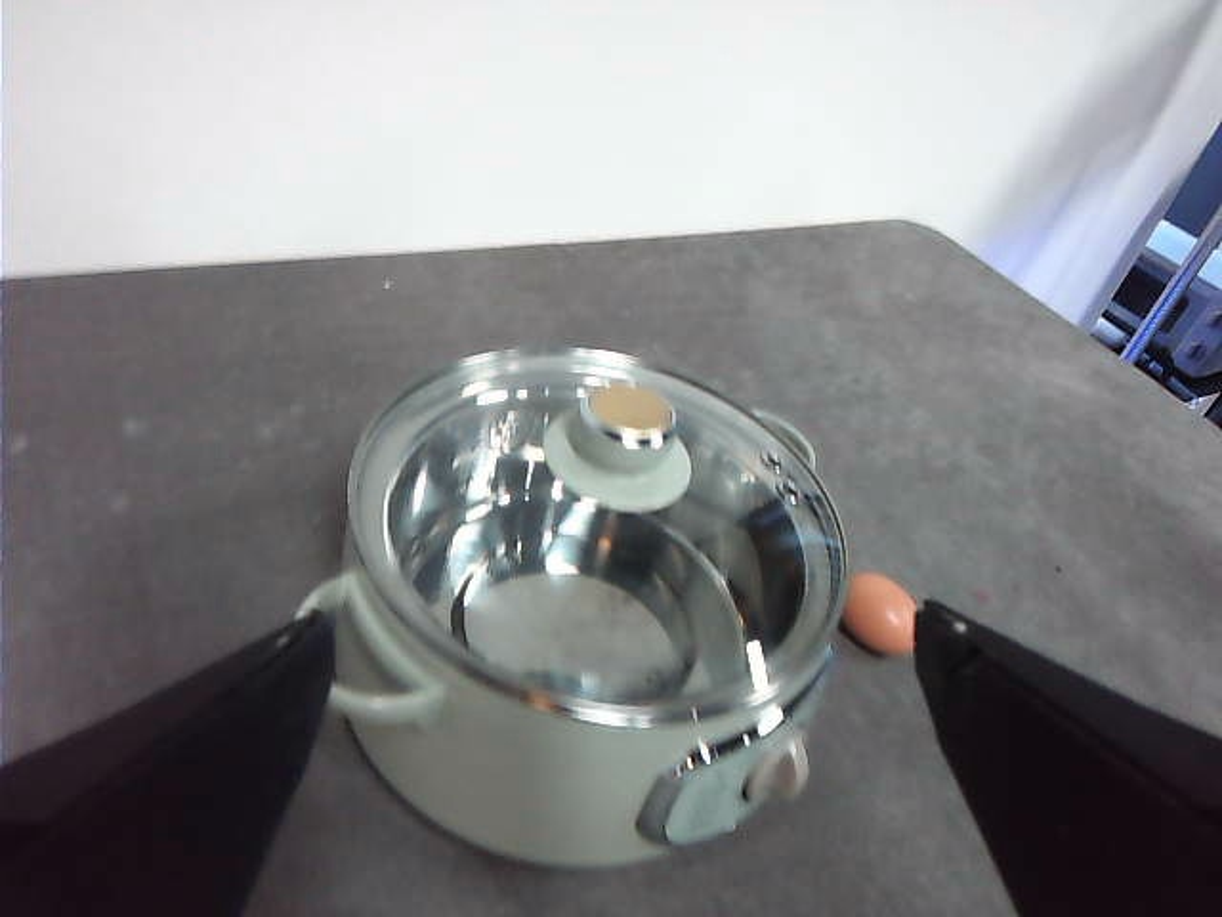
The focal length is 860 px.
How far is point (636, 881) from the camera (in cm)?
42.1
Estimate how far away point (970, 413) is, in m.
0.81
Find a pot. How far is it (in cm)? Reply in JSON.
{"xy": [587, 593], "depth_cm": 51.9}
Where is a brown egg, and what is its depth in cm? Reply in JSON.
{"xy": [881, 610], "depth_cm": 55.4}
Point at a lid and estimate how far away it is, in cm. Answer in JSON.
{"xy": [596, 533], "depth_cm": 50.7}
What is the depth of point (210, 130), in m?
0.67
